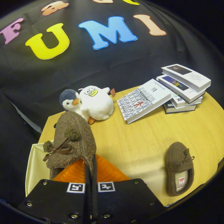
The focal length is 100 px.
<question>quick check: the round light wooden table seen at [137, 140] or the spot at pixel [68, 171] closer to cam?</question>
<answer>spot at pixel [68, 171]</answer>
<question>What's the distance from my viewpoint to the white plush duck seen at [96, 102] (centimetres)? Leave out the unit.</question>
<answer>46.1</answer>
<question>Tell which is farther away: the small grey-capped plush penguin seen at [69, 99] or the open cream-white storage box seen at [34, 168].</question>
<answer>small grey-capped plush penguin</answer>
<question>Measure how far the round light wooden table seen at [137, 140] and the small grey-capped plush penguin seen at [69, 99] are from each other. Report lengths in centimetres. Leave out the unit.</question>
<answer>34.6</answer>
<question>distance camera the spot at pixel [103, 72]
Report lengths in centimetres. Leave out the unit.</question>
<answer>70.8</answer>
